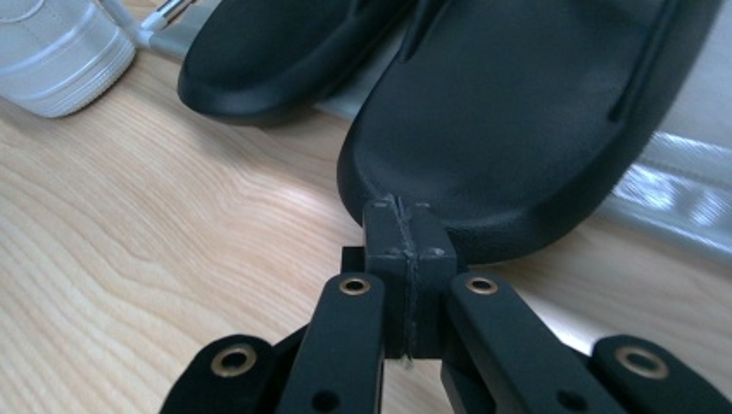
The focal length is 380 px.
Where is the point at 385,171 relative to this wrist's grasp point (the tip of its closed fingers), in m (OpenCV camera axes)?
(-0.002, -0.018, 0.009)

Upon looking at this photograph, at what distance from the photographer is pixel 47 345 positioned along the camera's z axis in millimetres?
164

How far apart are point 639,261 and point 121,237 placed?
223 mm

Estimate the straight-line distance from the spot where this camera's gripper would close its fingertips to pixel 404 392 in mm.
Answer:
56

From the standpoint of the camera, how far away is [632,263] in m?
0.13

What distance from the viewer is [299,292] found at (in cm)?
15.0

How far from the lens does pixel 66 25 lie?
0.22 meters

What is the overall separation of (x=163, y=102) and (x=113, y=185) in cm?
6.1

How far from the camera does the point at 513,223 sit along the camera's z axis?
0.301 ft

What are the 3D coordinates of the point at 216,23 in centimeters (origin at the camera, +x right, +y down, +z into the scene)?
(-7.5, -9.3, 18.9)

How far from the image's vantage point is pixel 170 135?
0.709ft

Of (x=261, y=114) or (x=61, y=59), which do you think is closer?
(x=261, y=114)

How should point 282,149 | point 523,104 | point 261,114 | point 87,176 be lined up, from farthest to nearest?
point 87,176 > point 282,149 > point 261,114 > point 523,104

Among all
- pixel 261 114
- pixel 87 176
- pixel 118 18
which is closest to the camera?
pixel 261 114

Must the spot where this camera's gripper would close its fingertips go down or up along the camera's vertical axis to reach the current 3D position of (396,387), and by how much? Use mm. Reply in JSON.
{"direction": "down", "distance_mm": 53}

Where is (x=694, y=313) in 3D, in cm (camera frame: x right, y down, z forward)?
(10.3, 3.3, 11.6)

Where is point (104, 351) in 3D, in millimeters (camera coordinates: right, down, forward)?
(-109, 61, 156)

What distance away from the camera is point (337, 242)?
0.16m

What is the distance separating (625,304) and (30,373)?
234mm

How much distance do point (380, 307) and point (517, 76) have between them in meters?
0.10

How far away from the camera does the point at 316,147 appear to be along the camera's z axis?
0.18 metres

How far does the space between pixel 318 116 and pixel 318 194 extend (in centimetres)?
4.8

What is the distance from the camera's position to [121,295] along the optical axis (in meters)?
0.17

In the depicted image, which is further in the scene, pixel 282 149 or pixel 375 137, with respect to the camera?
pixel 282 149

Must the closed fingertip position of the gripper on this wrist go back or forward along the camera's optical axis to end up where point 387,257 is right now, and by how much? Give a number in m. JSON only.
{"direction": "back", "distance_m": 0.036}

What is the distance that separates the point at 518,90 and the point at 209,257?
14.1cm
